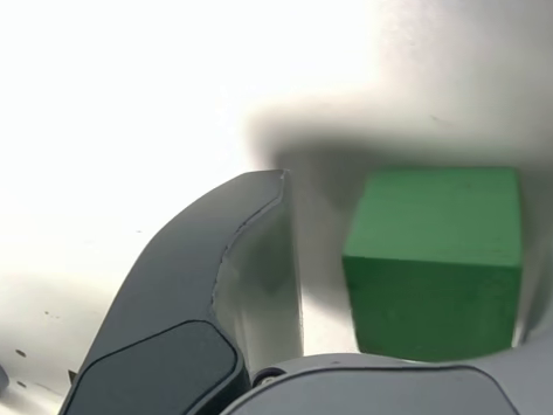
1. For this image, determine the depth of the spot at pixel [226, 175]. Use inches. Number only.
6.3
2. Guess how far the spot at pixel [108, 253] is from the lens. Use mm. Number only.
216
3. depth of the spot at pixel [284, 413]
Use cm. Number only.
5.6
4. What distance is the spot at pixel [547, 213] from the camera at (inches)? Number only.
5.0
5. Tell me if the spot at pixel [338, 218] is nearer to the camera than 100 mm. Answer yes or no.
no
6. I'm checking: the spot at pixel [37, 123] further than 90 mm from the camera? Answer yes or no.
yes
